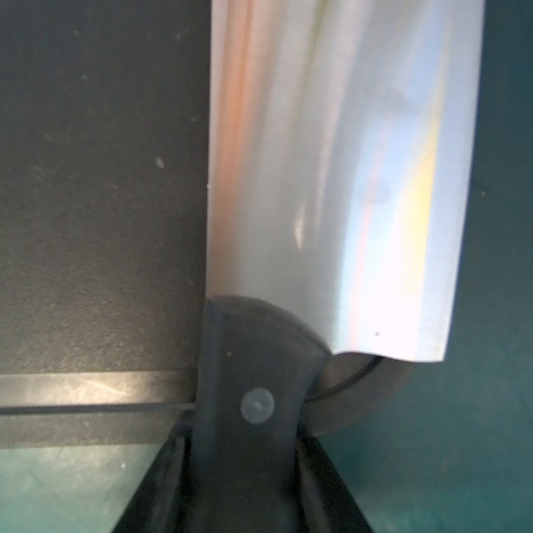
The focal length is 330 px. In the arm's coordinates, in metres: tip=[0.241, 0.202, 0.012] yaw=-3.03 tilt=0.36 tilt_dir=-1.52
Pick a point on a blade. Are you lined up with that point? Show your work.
Blade: at (345, 82)
Spot straight below the gripper: (244, 466)
Gap right in the image ≈ 0.023 m
Gap up in the image ≈ 0.099 m
Image right, in the arm's axes = (cos(yaw), sin(yaw)) = (cos(-3.03), sin(-3.03)) = (-0.994, -0.111)
Image up, in the arm's axes = (-sin(yaw), cos(yaw)) = (0.111, -0.994)
Move = gap right · image right + gap up · image up = 0.023 · (-0.994, -0.111) + 0.099 · (0.111, -0.994) = (-0.012, -0.101) m
New position = tip + move = (0.241, 0.202) + (-0.012, -0.101) = (0.229, 0.101) m
Distance to move = √((-0.012)² + (-0.101)²) = 0.102 m
Lined up (within 0.02 m)? 0.102 ≥ 0.02, so no
